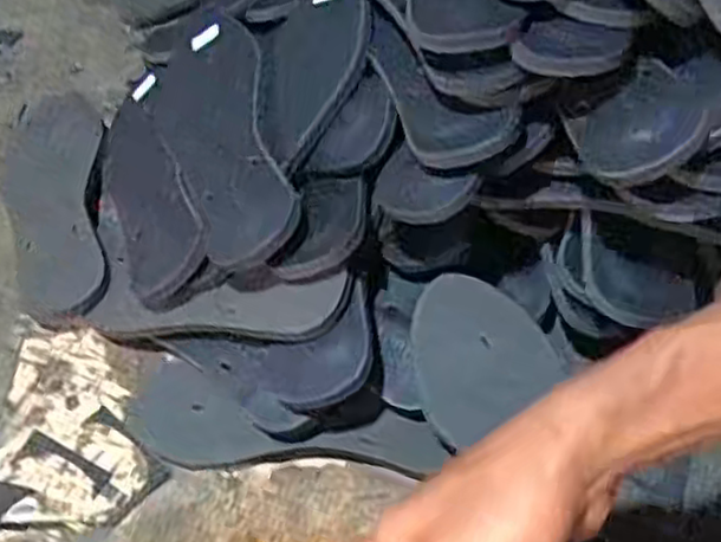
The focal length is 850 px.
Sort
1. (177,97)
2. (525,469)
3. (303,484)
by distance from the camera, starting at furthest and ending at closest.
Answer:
(177,97) → (303,484) → (525,469)

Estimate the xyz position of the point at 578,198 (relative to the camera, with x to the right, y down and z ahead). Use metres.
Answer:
(0.138, -0.046, 0.543)

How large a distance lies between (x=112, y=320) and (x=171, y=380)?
5.8cm

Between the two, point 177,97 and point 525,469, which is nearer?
point 525,469

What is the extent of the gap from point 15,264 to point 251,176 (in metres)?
0.224

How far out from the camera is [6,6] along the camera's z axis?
815mm

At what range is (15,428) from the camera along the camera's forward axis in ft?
1.883

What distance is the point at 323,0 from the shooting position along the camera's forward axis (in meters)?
0.598

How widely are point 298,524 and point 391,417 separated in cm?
10.6

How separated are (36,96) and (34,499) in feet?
1.244

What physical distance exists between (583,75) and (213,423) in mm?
310

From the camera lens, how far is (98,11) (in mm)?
811

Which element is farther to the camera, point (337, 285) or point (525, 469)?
point (337, 285)

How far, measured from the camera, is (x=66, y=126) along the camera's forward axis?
72.9 cm

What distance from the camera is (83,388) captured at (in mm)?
588

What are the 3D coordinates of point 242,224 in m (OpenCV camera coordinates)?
(-0.076, -0.030, 0.549)

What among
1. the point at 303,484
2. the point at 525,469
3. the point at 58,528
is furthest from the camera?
the point at 58,528

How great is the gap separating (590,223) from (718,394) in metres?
0.220

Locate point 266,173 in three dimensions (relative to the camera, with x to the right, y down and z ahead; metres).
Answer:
(-0.060, -0.063, 0.546)

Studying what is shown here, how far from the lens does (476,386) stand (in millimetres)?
536

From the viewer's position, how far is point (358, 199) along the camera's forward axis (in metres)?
0.543

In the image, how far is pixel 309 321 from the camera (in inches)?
21.12
